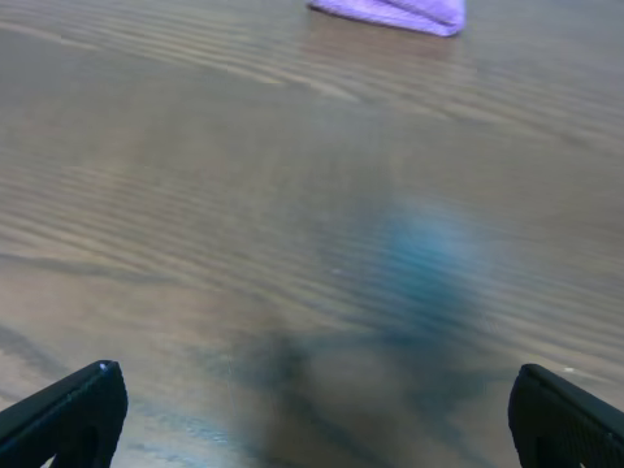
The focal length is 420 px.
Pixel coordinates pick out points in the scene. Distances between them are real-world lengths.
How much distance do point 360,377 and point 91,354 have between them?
146mm

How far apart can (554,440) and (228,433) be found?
170mm

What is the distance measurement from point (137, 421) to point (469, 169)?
0.263 metres

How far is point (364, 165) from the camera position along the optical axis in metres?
0.301

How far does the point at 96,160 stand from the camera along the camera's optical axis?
0.294 metres

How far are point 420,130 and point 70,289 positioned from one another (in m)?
0.261

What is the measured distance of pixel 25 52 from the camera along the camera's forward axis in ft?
1.142

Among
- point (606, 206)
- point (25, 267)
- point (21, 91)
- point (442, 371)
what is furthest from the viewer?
point (21, 91)

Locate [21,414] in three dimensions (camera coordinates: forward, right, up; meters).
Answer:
(0.067, -0.047, -0.029)

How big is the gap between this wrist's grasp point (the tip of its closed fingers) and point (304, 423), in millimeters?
135

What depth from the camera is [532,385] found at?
8.6 cm

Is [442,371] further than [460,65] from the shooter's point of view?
No

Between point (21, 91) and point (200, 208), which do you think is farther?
point (21, 91)

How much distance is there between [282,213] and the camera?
277mm

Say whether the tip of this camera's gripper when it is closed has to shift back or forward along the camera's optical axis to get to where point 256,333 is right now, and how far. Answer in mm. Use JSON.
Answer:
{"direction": "forward", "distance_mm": 142}

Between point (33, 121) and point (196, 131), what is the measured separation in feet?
0.398

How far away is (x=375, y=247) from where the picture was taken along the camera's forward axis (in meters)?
0.268

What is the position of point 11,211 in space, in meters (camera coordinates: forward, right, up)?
(0.270, -0.194, 0.015)

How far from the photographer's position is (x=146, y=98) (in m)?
0.327

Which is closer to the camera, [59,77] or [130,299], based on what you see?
[130,299]

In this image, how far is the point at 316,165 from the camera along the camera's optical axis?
0.299m

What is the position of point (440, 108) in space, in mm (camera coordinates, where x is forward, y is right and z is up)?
(333, 101, 99)

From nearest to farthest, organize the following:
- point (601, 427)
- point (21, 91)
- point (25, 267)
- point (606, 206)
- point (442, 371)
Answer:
point (601, 427)
point (442, 371)
point (25, 267)
point (606, 206)
point (21, 91)

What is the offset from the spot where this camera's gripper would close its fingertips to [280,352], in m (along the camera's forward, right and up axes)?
(0.137, -0.017, -0.031)

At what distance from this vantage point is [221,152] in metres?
0.302

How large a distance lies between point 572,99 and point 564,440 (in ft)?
1.157

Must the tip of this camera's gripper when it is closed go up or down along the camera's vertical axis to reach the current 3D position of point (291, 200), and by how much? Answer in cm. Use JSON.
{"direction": "up", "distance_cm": 5.6}
